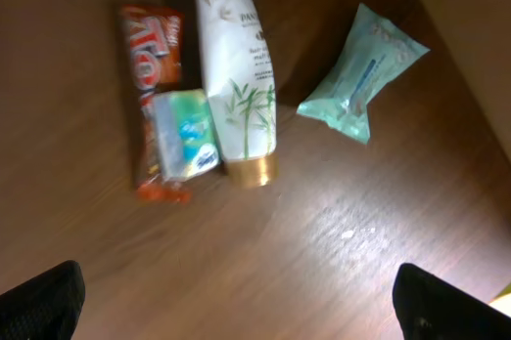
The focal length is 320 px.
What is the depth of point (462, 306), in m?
0.068
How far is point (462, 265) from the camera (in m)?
0.407
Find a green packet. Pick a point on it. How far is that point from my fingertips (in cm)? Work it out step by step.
Where the fingertips would meet: pixel (236, 279), depth ≈ 9.5 cm
Green packet: pixel (382, 51), depth ≈ 30.0 cm
Ahead = object depth − fingertip depth = 30.0 − 9.5 = 20.5 cm
Right of the fingertips ≈ 13.8 cm
Down from the fingertips ≈ -14.1 cm
Total distance = √(ahead² + right² + down²) = √(20.5² + 13.8² + (-14.1)²) = 28.5 cm
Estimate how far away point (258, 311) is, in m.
0.350
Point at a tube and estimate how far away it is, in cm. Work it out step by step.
Position in the image: (238, 79)
Opposite edges: (204, 89), (273, 83)
Size in pixels = √((273 − 204)² + (89 − 83)²) = 69 px
Physical size ≈ 5.9 cm
Distance = focal length × physical size ÷ size in pixels = 320 × 5.9 ÷ 69 = 27.4 cm
